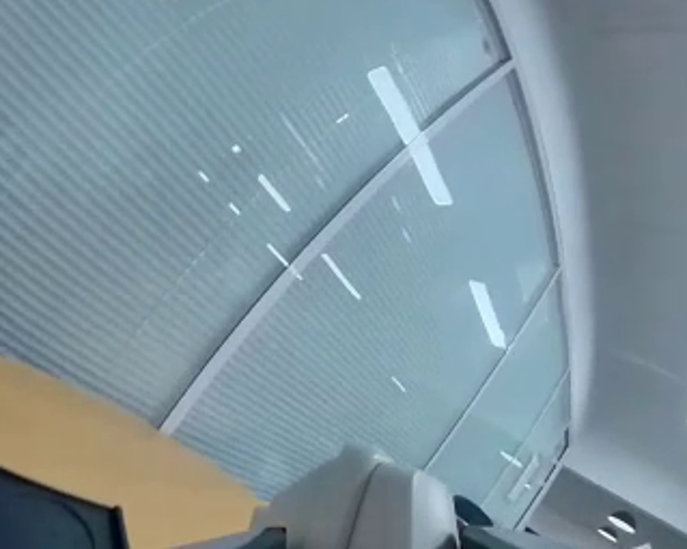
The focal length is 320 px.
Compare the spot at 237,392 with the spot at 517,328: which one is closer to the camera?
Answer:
spot at 237,392
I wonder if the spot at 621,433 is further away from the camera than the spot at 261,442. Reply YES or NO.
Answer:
YES
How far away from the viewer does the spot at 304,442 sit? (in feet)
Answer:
2.9
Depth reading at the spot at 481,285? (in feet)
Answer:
4.1
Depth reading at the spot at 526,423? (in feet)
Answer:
6.2
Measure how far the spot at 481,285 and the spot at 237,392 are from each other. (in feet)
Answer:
3.3
